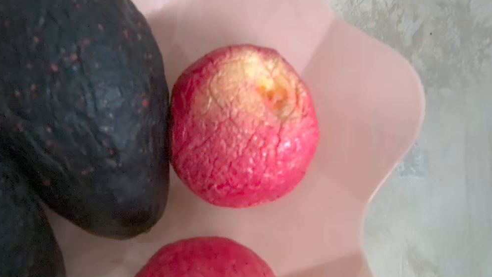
### How wide is the small red apple at (245, 134) where the fingers would close on it, in centimetres?
4.9

### how far is the small red apple at (245, 134) from the dark oval avocado at (69, 86) in real life
Use centimetres.
5.2

